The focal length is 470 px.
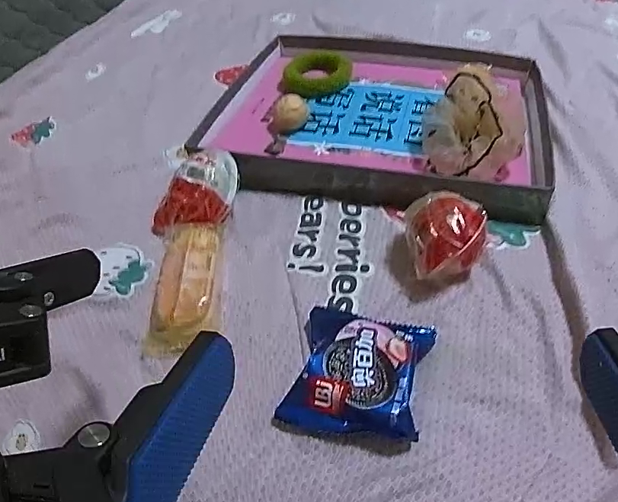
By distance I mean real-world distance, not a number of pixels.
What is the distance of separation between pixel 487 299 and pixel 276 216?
0.564ft

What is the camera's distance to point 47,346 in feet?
0.396

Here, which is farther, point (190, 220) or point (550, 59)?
point (550, 59)

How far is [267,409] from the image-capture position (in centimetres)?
24.4

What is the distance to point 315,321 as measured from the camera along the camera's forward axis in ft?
0.874

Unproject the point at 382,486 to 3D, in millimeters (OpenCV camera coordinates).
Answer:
(30, 115, 206)

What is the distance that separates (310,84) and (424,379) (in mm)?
329

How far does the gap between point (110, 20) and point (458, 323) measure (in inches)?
28.81

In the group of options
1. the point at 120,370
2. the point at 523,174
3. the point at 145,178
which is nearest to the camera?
the point at 120,370

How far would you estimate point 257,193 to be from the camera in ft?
1.262

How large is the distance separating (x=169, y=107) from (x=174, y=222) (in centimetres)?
20.6

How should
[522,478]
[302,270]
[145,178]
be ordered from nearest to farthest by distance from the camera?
[522,478] → [302,270] → [145,178]

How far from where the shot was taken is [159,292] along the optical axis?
288mm

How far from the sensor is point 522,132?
335 mm

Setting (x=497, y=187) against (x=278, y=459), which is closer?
(x=278, y=459)

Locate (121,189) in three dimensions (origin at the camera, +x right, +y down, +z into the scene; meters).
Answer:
(-0.170, -0.050, 0.395)

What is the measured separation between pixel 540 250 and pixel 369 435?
0.186m

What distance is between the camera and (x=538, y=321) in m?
0.258

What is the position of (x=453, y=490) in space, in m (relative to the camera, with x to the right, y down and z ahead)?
(0.064, 0.119, 0.200)

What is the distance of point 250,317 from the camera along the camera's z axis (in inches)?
11.51

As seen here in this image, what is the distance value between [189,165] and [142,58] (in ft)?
1.089

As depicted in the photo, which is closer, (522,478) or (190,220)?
(522,478)

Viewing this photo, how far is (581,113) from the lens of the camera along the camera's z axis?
0.412 m
